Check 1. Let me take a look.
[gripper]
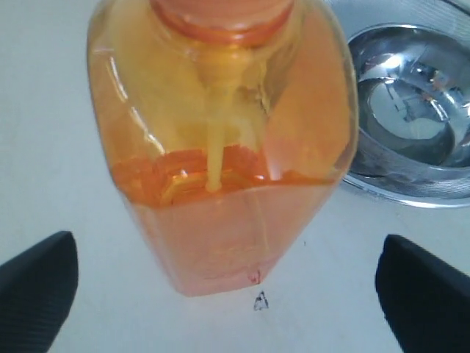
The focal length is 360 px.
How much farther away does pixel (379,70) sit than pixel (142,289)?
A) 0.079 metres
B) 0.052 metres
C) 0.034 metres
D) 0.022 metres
B) 0.052 metres
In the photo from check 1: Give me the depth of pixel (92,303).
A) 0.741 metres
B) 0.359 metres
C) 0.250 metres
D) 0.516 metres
C) 0.250 metres
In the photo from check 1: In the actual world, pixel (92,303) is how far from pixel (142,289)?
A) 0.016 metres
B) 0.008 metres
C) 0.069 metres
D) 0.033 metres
D) 0.033 metres
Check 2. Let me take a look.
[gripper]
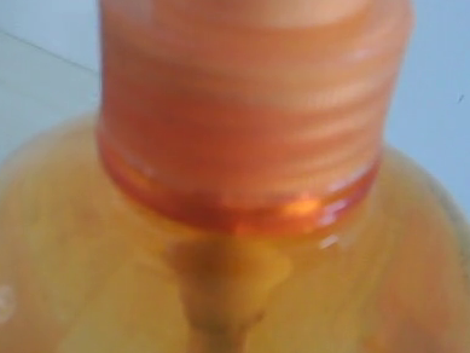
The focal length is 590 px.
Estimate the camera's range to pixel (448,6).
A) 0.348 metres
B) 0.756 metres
A) 0.348 metres
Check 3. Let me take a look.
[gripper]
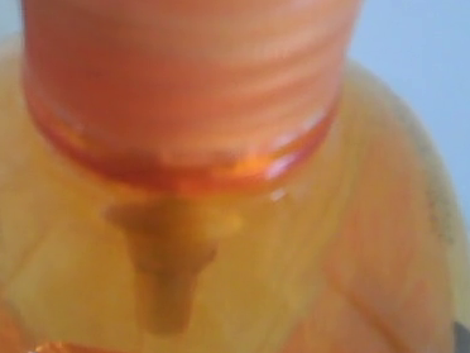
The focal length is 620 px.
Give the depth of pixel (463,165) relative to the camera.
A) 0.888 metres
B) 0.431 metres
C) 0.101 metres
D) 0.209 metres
B) 0.431 metres
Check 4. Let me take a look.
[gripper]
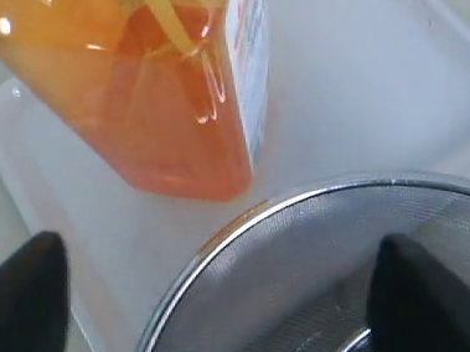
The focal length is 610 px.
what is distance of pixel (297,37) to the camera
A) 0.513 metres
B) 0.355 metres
B) 0.355 metres
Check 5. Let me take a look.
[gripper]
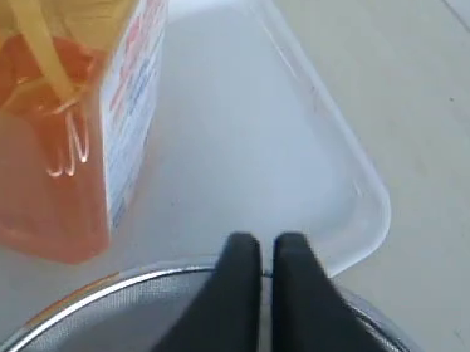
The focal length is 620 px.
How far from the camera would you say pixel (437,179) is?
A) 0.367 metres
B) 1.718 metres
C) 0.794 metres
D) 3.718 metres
A) 0.367 metres
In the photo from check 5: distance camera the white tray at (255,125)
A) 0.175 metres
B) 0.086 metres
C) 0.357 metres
C) 0.357 metres
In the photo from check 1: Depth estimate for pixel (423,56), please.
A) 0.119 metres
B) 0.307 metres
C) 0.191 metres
B) 0.307 metres
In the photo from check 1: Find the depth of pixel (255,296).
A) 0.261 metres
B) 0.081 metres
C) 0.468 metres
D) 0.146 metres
A) 0.261 metres
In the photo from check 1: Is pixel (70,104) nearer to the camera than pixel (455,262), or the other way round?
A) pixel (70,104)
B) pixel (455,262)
B) pixel (455,262)
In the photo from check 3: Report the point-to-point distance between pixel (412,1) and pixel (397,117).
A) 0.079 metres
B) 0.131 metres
A) 0.079 metres
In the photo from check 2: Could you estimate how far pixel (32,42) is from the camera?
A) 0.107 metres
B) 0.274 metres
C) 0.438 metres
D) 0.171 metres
C) 0.438 metres
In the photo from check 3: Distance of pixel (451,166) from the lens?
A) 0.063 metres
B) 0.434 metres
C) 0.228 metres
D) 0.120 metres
B) 0.434 metres
